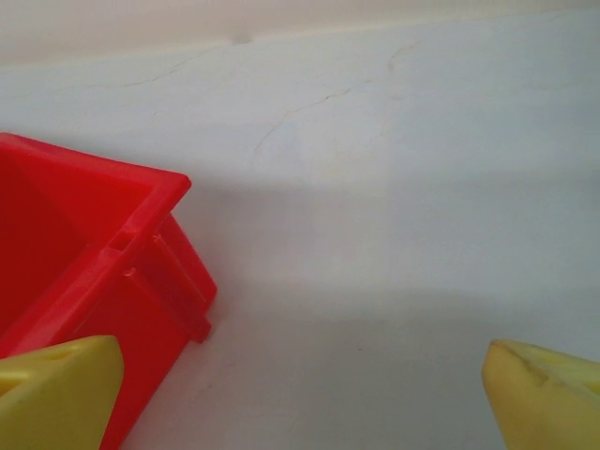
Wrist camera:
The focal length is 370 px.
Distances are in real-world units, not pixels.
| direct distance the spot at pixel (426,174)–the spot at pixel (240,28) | 30.5 cm. |
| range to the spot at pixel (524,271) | 17.9 cm. |
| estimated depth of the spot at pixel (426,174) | 23.2 cm. |
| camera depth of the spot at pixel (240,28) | 41.8 cm. |
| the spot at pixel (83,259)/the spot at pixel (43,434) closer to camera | The spot at pixel (43,434). |
